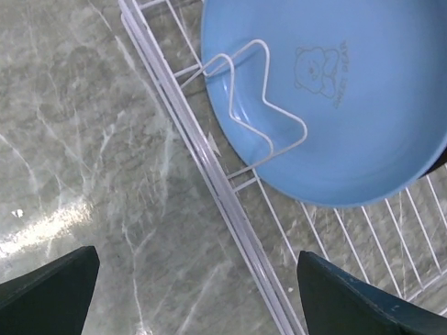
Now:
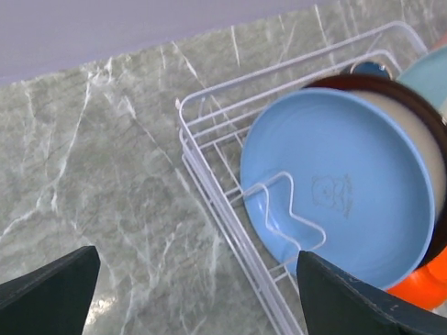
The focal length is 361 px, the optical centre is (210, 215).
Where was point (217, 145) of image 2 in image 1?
[171, 4]
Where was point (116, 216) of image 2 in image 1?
[34, 99]
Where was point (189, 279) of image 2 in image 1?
[134, 183]
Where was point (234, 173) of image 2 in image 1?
[194, 45]
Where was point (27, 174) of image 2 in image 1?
out of view
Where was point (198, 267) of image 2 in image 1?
[146, 169]
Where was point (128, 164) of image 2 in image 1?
[47, 26]
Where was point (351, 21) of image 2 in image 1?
out of view
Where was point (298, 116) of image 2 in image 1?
out of view
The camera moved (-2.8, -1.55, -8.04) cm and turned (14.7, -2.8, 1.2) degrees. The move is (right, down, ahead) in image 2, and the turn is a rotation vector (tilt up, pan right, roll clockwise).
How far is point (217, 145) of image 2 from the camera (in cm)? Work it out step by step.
Match in image 1: (171, 4)
Lens distortion: small
With the camera's turn undone = (171, 4) rotated by (-14.7, 2.8, -1.2) degrees = (189, 115)
Parallax in y = 115 - 145 = -30 px
Pixels from centre = 115 - 215 = -100 px
Depth = (focal length * move down - pixels from centre * move ahead) / parallax = (361 * (-1.55) - (-100) * (-8.04)) / (-30) = (-559.55 - 804) / (-30) = -1363.55 / (-30) = 45.5 cm
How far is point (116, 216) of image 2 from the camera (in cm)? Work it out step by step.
Match in image 1: (34, 99)
Lens distortion: small
With the camera's turn undone = (34, 99) rotated by (-14.7, 2.8, -1.2) degrees = (61, 200)
Parallax in x = 61 - 116 = -55 px
Pixels from centre = 61 - 210 = -149 px
Depth = (focal length * move right - pixels from centre * move ahead) / parallax = (361 * (-2.8) - (-149) * (-8.04)) / (-55) = (-1010.8 - 1197.96) / (-55) = -2208.76 / (-55) = 40.2 cm
